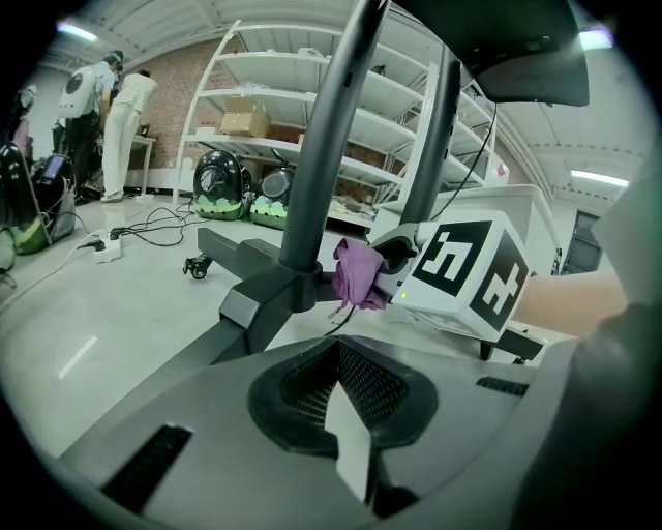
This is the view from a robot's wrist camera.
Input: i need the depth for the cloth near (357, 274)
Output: The depth of the cloth near (357, 274) is 7.5 in.
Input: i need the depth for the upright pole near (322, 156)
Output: The depth of the upright pole near (322, 156) is 5.8 in.
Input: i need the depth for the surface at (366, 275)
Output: The depth of the surface at (366, 275) is 7.6 in.
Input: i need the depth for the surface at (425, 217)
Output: The depth of the surface at (425, 217) is 9.9 in.
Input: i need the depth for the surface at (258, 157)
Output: The depth of the surface at (258, 157) is 56.0 in.
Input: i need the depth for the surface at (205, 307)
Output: The depth of the surface at (205, 307) is 9.6 in.
